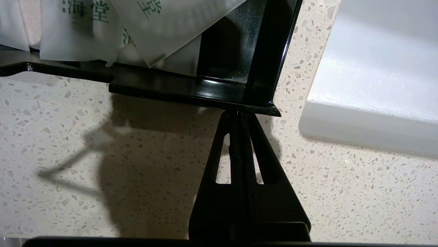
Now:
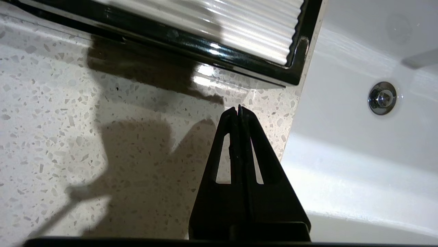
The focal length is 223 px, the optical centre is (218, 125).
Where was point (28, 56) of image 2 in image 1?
out of view
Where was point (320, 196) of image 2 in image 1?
[366, 91]
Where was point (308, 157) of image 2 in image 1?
[357, 47]
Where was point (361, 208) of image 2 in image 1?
[413, 105]
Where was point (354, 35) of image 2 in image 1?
out of view
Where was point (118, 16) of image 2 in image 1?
moved
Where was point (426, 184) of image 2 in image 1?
out of view
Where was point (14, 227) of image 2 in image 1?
[50, 87]
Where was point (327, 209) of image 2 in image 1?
[373, 106]
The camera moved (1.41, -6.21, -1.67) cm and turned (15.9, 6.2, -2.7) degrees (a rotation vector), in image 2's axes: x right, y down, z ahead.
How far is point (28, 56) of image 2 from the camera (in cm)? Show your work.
Match in image 1: out of view, so can't triangulate
Depth by eye ~ 14.4 cm
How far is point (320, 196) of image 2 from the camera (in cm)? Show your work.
Match in image 1: (366, 91)
Lens distortion: small
Without the rotation = (366, 91) rotated by (-15.9, -6.2, 2.7) degrees = (333, 160)
Disparity in y = 160 - 196 = -36 px
Pixels from centre = 160 - 125 = 35 px
Depth = (focal length * move down - pixels from centre * move ahead) / disparity = (223 * (-6.21) - 35 * (-1.67)) / (-36) = (-1384.83 - (-58.45)) / (-36) = -1326.38 / (-36) = 36.8 cm
